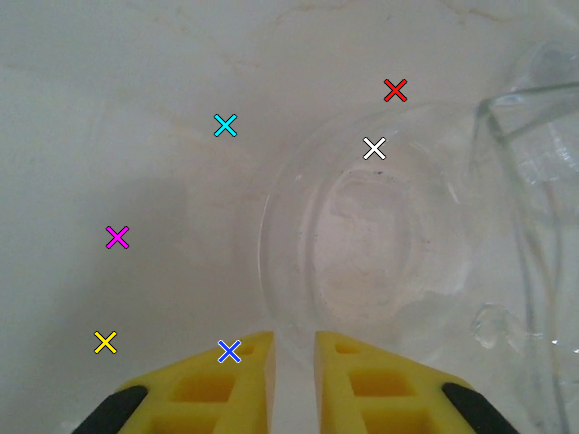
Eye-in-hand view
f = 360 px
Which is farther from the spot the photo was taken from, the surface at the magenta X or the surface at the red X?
The surface at the red X is the more distant one.
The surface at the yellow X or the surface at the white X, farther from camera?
The surface at the white X.
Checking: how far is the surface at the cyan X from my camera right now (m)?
It's 0.13 meters away.
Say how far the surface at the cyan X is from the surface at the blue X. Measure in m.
It's about 0.08 meters.
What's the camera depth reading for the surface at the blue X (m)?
Maybe 0.08 meters.
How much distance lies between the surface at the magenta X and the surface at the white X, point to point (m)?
It comes to 0.11 meters.
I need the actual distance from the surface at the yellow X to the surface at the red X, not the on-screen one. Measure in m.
About 0.15 meters, straight-line.
